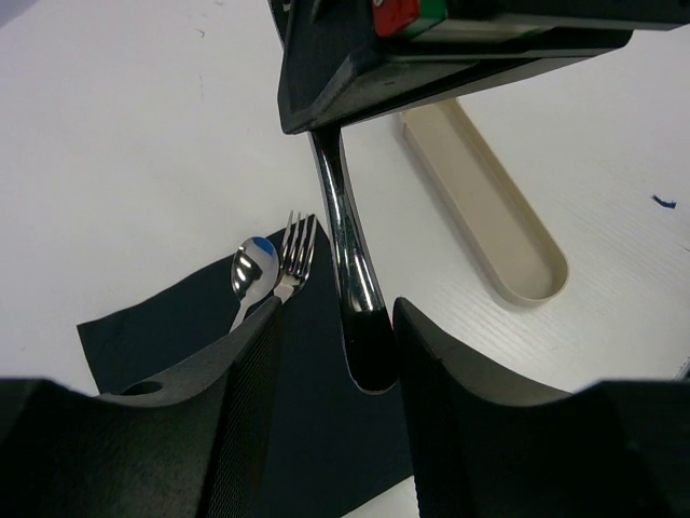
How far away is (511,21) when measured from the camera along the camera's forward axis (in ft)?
0.20

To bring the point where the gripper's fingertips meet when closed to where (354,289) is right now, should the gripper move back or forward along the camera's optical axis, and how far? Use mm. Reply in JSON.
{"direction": "back", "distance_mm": 21}

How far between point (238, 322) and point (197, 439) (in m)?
0.25

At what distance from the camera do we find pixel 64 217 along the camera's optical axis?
0.37 meters

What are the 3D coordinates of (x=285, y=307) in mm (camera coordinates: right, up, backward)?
(-45, -34, -314)

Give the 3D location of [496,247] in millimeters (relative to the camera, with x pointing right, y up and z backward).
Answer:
(111, 10, -313)

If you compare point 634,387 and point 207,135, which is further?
point 207,135

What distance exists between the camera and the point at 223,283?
12.82 inches

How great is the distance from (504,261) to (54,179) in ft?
1.30

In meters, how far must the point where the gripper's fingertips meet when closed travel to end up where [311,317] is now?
0.16

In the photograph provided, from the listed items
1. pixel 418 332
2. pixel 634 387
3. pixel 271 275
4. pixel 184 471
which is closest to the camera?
pixel 634 387

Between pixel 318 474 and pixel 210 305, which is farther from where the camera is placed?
pixel 210 305

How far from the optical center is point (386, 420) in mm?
279

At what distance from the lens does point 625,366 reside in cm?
27.5

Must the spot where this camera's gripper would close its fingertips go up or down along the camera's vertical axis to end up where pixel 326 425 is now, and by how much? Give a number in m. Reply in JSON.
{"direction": "down", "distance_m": 0.091}

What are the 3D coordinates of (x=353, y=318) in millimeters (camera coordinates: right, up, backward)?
(2, -17, -127)

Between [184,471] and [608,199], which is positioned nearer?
[184,471]

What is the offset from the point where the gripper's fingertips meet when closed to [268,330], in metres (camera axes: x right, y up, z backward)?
(-0.019, -0.002, 0.025)

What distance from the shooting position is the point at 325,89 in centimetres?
9.9

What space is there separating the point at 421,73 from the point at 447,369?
0.196 feet

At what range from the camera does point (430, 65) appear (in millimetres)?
75

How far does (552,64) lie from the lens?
8.6 cm

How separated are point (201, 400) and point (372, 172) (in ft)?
0.98

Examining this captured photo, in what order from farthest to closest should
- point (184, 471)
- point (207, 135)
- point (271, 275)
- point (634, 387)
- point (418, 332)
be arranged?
point (207, 135), point (271, 275), point (418, 332), point (184, 471), point (634, 387)

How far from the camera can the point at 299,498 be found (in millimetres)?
268

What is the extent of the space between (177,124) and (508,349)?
0.34m

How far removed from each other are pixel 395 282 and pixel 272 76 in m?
0.23
